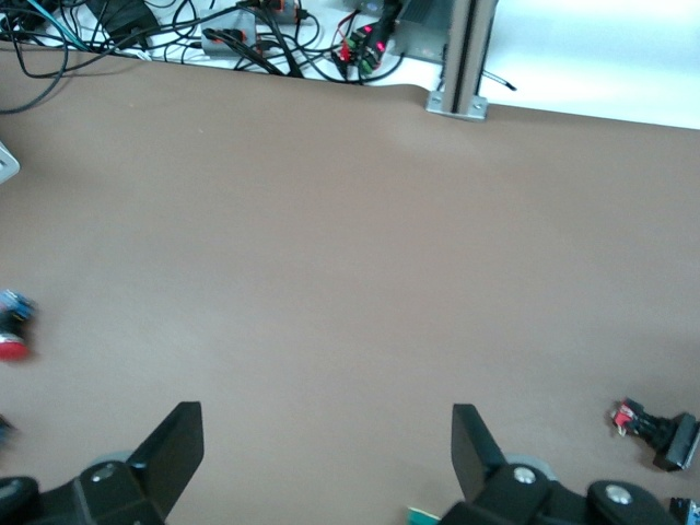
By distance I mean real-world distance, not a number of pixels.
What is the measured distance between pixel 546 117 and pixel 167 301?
550 millimetres

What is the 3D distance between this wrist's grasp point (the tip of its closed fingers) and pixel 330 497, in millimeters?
293

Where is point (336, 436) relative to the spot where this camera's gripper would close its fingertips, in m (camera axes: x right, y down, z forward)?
(-0.007, 0.111, 0.267)

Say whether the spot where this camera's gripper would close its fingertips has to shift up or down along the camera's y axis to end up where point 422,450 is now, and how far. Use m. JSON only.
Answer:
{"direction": "down", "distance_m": 0.119}

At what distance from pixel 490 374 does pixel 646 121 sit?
410 millimetres

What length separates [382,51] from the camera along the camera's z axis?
632 mm

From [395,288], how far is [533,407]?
0.190 m

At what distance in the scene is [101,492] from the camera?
0.099 meters

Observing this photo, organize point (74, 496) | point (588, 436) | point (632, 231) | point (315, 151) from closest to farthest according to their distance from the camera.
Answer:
point (74, 496), point (588, 436), point (632, 231), point (315, 151)

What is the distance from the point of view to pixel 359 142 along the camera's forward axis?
0.584 meters

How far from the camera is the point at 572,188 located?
52.7cm

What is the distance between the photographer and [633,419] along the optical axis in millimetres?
397

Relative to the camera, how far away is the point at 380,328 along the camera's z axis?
0.474 m

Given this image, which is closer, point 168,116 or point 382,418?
point 382,418

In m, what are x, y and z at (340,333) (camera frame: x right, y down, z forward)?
(-0.014, 0.074, 0.476)

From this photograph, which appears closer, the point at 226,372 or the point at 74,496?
the point at 74,496

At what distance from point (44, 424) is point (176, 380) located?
150 mm

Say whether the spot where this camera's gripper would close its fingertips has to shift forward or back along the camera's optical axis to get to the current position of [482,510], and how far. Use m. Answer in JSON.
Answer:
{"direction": "back", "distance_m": 0.078}

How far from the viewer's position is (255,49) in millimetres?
656

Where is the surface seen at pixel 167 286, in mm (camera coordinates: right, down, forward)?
(-228, 23, 519)

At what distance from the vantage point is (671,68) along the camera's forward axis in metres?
0.591

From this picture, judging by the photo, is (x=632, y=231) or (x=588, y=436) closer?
(x=588, y=436)

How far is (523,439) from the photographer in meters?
0.415

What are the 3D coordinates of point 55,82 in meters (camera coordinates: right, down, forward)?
(-0.492, -0.305, 0.693)

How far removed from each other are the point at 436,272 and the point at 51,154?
0.591m

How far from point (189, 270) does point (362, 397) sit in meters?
0.264

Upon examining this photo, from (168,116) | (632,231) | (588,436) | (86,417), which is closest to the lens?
(588,436)
